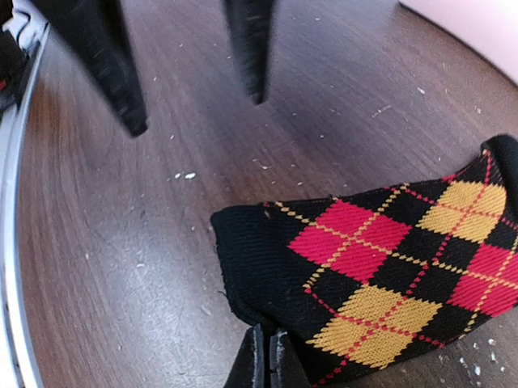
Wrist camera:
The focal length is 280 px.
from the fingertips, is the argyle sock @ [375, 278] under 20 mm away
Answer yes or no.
No.

